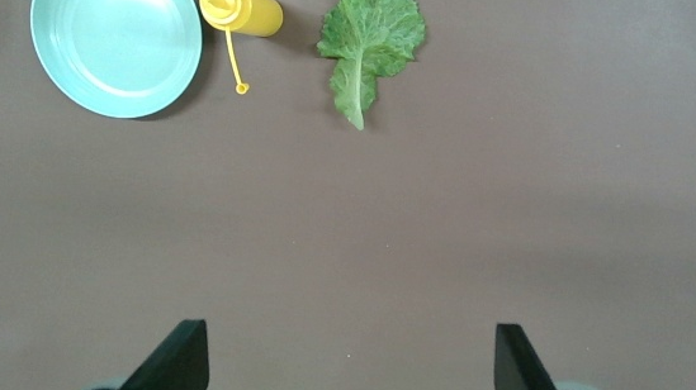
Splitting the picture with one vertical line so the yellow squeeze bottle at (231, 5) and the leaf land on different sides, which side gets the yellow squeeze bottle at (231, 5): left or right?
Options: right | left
left
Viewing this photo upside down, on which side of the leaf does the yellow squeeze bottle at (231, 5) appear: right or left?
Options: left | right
right
